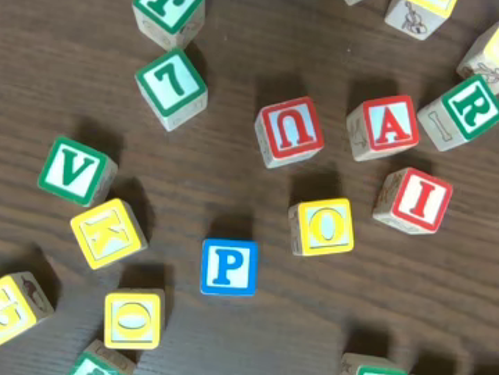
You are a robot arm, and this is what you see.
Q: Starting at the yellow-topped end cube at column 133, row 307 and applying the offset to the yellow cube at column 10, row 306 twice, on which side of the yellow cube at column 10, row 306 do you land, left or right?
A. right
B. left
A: B
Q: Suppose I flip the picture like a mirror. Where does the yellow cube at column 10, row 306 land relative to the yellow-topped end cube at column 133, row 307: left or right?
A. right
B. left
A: A
